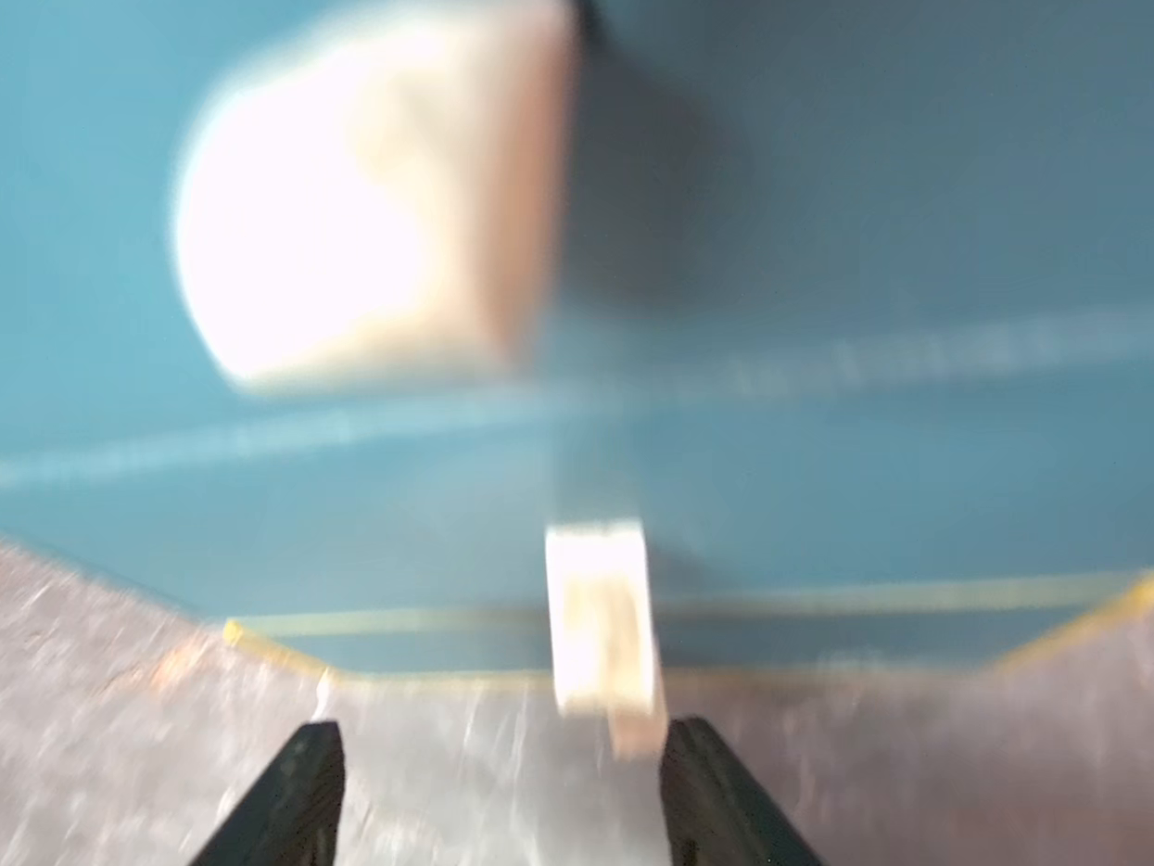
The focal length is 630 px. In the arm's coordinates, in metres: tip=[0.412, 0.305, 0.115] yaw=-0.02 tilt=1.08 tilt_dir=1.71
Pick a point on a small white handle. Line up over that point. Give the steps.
Small white handle: at (608, 630)
Spot straight below the gripper: (595, 807)
Gap right in the image ≈ 0.020 m
Gap up in the image ≈ 0.012 m
Image right, in the arm's axes = (cos(yaw), sin(yaw)) = (cos(-0.02), sin(-0.02)) = (1.000, -0.020)
Image up, in the arm's axes = (-sin(yaw), cos(yaw)) = (0.020, 1.000)
Move = gap right · image right + gap up · image up = 0.020 · (1.000, -0.020) + 0.012 · (0.020, 1.000) = (0.020, 0.012) m
New position = tip + move = (0.412, 0.305) + (0.020, 0.012) = (0.432, 0.317) m
Length of the move = √(0.020² + 0.012²) = 0.023 m
Lined up before the move (within 0.02 m)? 0.023 ≥ 0.02, so no
